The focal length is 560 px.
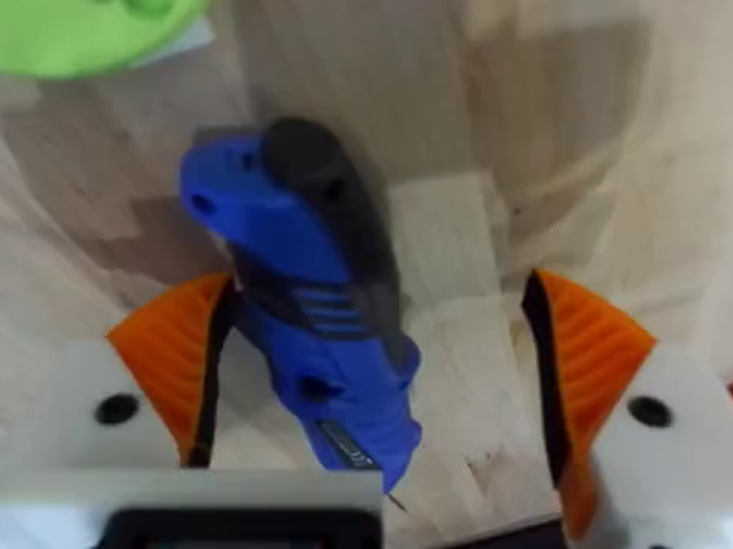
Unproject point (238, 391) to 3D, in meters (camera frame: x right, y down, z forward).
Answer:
(-0.059, 0.055, 0.262)

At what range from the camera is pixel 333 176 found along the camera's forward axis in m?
0.17

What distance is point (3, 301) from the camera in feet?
0.64

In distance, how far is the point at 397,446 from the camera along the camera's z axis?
0.701 feet

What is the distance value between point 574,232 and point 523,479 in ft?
0.85

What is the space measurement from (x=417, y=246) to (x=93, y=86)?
0.12 meters

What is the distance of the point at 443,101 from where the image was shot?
0.16 meters

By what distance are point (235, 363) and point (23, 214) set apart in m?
0.11

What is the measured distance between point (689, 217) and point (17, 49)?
0.756 ft

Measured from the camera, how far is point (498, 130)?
17.6 centimetres

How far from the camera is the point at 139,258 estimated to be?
192 millimetres

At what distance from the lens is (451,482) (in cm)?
39.2

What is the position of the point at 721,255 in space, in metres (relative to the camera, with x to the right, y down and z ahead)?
(0.158, -0.009, 0.246)

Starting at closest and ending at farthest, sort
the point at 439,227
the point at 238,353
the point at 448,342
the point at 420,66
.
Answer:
the point at 420,66 → the point at 439,227 → the point at 238,353 → the point at 448,342

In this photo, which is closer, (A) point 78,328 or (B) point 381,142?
(B) point 381,142

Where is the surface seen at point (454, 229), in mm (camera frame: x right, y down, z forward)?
(33, -17, 206)

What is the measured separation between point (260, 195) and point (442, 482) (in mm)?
295

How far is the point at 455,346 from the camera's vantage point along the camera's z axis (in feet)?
0.87

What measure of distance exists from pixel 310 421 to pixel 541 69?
0.464ft

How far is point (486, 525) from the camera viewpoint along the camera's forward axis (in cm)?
47.9

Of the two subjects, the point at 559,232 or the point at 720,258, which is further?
the point at 720,258

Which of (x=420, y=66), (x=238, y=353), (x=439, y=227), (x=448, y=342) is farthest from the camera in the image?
(x=448, y=342)

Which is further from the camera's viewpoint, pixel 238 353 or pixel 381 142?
pixel 238 353
